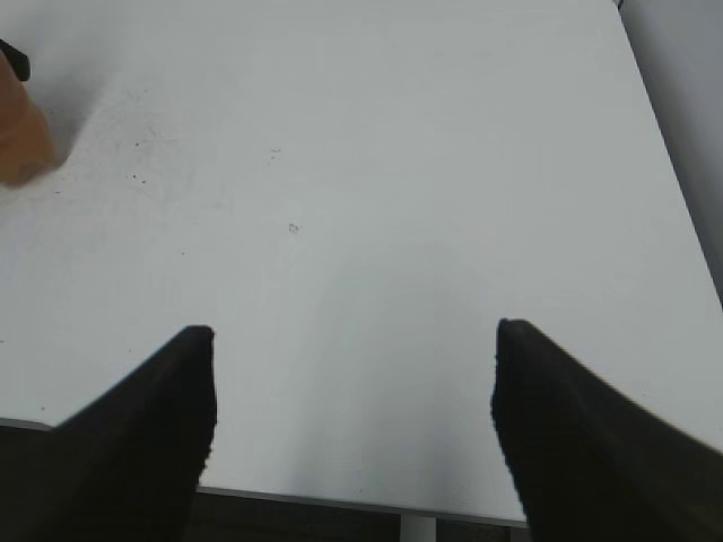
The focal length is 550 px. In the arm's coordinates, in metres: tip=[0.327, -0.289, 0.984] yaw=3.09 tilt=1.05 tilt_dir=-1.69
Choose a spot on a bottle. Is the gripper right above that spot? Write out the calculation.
Bottle: at (20, 129)
Where the gripper would land: (307, 533)
Error right in the image ≈ -0.204 m
Error up in the image ≈ 0.238 m
Image right, in the arm's axes = (cos(yaw), sin(yaw)) = (cos(3.09), sin(3.09)) = (-0.999, 0.052)
Image up, in the arm's axes = (-sin(yaw), cos(yaw)) = (-0.052, -0.999)
Move = error right * image right + error up * image up = -0.204 * (-0.999, 0.052) + 0.238 * (-0.052, -0.999) = (0.191, -0.248) m
Goal = tip + move = (0.327, -0.289) + (0.191, -0.248) = (0.518, -0.537) m
Distance to move = sqrt(0.191^2 + (-0.248)^2) = 0.313 m
Lined up (within 0.02 m)? 0.313 >= 0.02, so no
